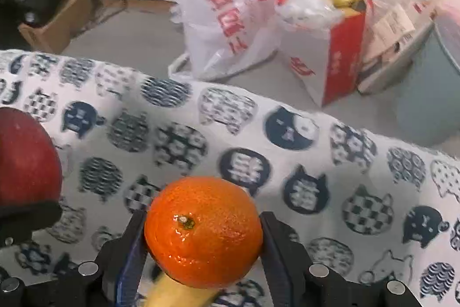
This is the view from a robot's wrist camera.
Q1. Suppose someone pokes the cat-print cloth at [377, 208] so it slides right in the picture; does it go away from the centre or toward the centre of the frame?
A1. away from the centre

Q2. If only the right half of the picture were blacked out, would the cat-print cloth at [377, 208] be mostly blacked out too?
A2. yes

